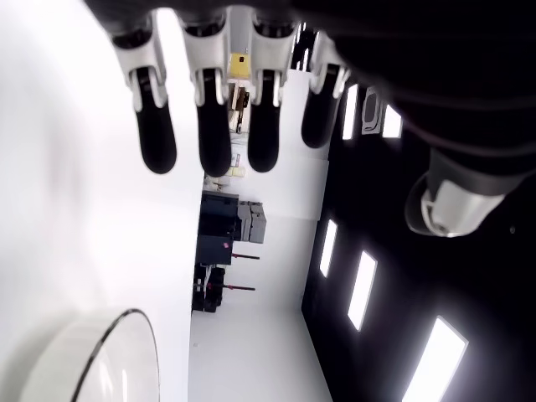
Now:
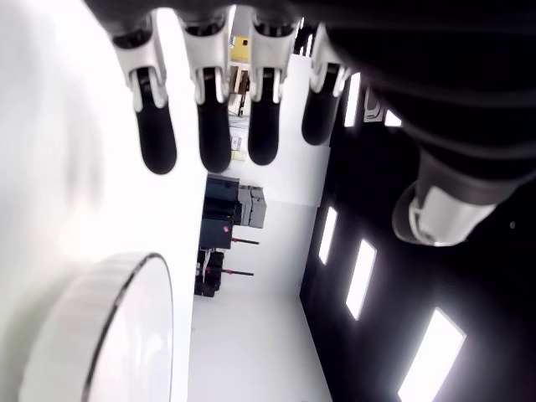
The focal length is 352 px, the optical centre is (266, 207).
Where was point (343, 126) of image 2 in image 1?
[341, 138]
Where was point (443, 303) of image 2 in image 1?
[445, 312]
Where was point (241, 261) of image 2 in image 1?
[242, 276]
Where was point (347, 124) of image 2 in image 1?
[345, 137]
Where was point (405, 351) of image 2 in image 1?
[408, 361]
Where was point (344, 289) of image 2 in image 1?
[346, 301]
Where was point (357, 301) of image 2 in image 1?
[359, 313]
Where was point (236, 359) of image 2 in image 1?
[240, 374]
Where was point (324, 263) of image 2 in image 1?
[325, 276]
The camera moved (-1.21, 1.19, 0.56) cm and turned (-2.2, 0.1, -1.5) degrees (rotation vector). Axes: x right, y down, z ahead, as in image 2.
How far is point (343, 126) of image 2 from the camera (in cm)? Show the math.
In image 1: (341, 138)
Lens distortion: small
Without the rotation = (341, 138) rotated by (2.2, -0.1, 1.5) degrees = (343, 126)
Disparity in x = 343 - 343 = 0 px, too small to triangulate
Depth: about 454.7 cm
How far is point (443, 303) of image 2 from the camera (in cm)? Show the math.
In image 1: (445, 312)
Lens distortion: too large to triangulate
Depth: about 261.1 cm
